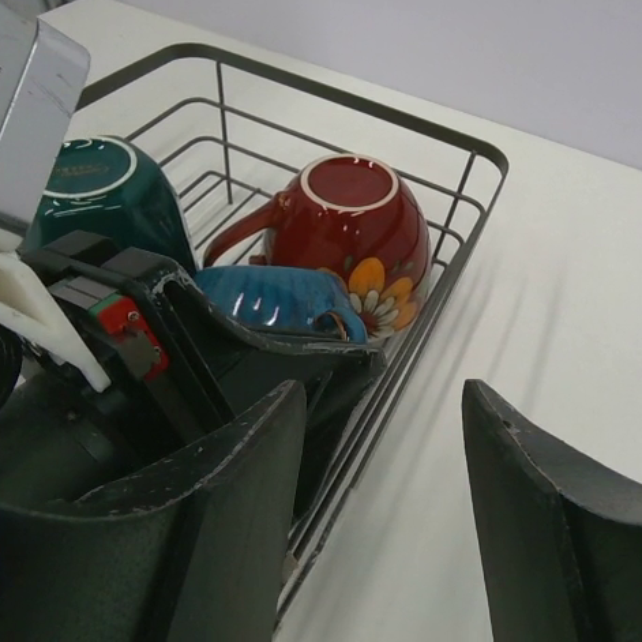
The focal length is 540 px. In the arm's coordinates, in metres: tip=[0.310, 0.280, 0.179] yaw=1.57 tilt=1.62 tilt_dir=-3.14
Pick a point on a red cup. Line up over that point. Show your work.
Red cup: pixel (346, 220)
Where the gripper would land: (349, 580)
Offset right in the image ≈ -0.016 m
Offset up in the image ≈ 0.145 m
Image right, in the arm's axes = (cos(yaw), sin(yaw)) = (cos(1.57), sin(1.57)) = (0.001, 1.000)
Image up, in the arm's axes = (-sin(yaw), cos(yaw)) = (-1.000, 0.001)
Move = offset right × image right + offset up × image up = -0.016 × (0.001, 1.000) + 0.145 × (-1.000, 0.001) = (-0.145, -0.016) m
New position = tip + move = (0.310, 0.280) + (-0.145, -0.016) = (0.165, 0.264) m
Distance to move = √((-0.145)² + (-0.016)²) = 0.146 m
Lined up already (within 0.02 m)? 0.146 ≥ 0.02, so no
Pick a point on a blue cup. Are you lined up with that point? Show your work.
Blue cup: pixel (277, 297)
Where the gripper would land: (349, 580)
Offset right in the image ≈ -0.042 m
Offset up in the image ≈ 0.073 m
Image right, in the arm's axes = (cos(yaw), sin(yaw)) = (cos(1.57), sin(1.57)) = (0.001, 1.000)
Image up, in the arm's axes = (-sin(yaw), cos(yaw)) = (-1.000, 0.001)
Move = offset right × image right + offset up × image up = -0.042 × (0.001, 1.000) + 0.073 × (-1.000, 0.001) = (-0.073, -0.042) m
New position = tip + move = (0.310, 0.280) + (-0.073, -0.042) = (0.237, 0.238) m
Distance to move = √((-0.073)² + (-0.042)²) = 0.084 m
Lined up (within 0.02 m)? 0.084 ≥ 0.02, so no
